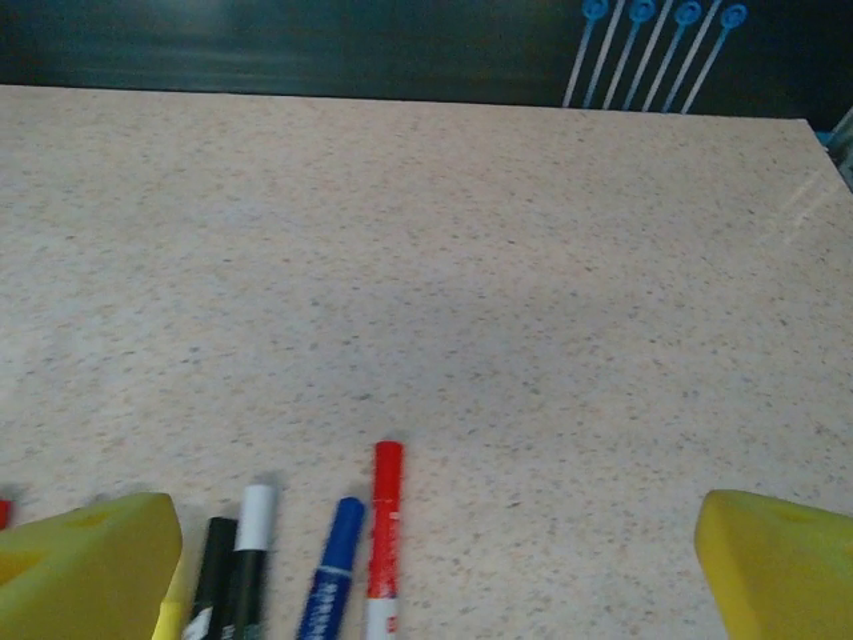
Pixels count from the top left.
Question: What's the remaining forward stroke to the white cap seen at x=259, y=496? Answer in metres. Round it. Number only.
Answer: 0.13

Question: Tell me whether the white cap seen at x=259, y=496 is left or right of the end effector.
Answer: left

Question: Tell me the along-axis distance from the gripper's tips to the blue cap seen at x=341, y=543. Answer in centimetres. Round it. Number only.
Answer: 11

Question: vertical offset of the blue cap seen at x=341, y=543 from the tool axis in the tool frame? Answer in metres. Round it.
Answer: 0.13 down

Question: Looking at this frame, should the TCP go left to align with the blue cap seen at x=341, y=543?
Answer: Yes.

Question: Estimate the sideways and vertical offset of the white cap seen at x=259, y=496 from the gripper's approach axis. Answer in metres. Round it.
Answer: 0.09 to the left; 0.12 down

